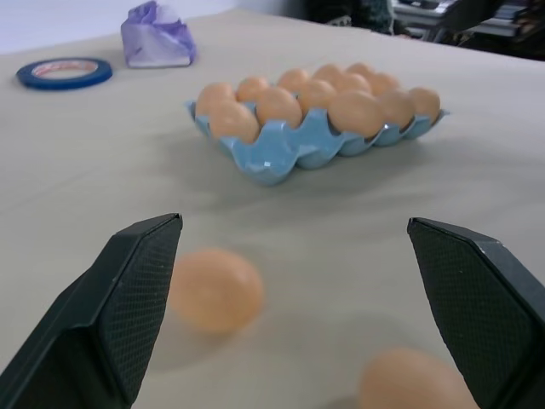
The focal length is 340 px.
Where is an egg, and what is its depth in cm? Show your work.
Position in the image: (216, 294)
Opposite edges: (209, 332), (224, 250)
Size in pixels = √((224 - 209)² + (332 - 250)²) = 83 px
Real size ≈ 3.9 cm
Distance from the camera = focal length × real size / size in pixels = 340 × 3.9 / 83 = 16.0 cm
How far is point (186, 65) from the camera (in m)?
0.520
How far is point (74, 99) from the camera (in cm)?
41.2
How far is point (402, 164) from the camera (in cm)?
31.4
